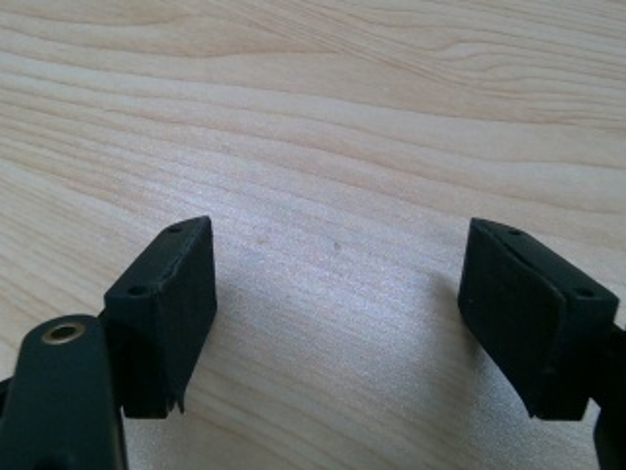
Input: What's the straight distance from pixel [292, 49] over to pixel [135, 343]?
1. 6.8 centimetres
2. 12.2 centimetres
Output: 2
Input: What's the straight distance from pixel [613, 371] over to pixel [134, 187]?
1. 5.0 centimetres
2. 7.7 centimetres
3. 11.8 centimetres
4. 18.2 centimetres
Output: 3
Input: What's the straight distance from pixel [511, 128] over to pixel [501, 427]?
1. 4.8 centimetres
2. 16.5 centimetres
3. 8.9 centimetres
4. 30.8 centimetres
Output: 3
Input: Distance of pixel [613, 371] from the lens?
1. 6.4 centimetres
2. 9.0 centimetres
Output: 1
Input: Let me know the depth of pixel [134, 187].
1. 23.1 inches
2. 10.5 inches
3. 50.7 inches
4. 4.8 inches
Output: 4
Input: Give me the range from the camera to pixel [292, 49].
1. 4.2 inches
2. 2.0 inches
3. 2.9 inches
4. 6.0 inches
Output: 4
